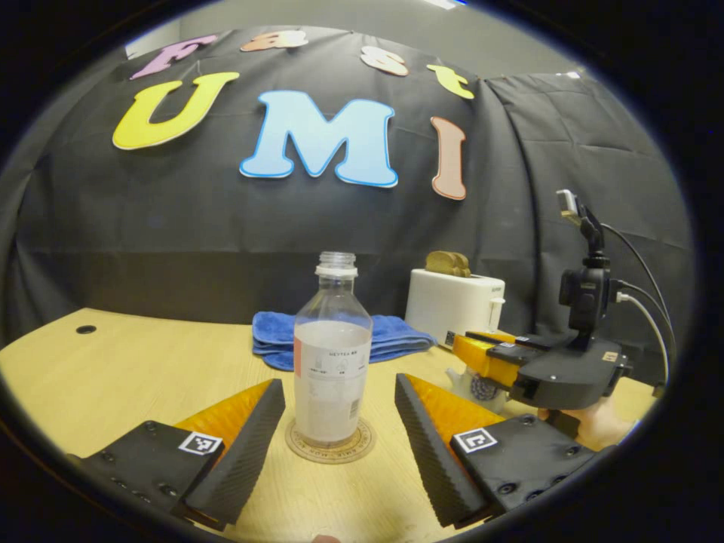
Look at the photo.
Would you say pixel (279, 109) or the round coaster at (331, 445) is farther from the camera?
Answer:
pixel (279, 109)
Judging from the image, how far is pixel (279, 109) from the round coaster at (331, 445)?
Answer:
77.4 centimeters
Report the depth value at pixel (301, 441).
Answer:
17.8 centimeters
Compute the depth of pixel (144, 187) in camera coordinates.
Answer:
39.0 centimeters
Please tell me the depth of pixel (446, 221) as seen from the camera.
Answer:
67.1 centimeters
i need the depth for pixel (153, 282)
Answer:
43.2 centimeters
